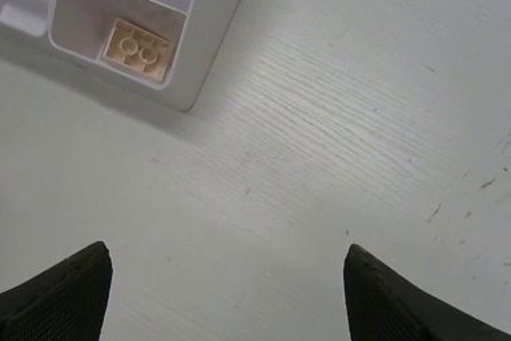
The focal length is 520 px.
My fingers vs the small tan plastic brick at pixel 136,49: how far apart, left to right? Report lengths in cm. left by 8.0
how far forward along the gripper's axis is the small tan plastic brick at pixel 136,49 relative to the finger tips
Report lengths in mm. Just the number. 255
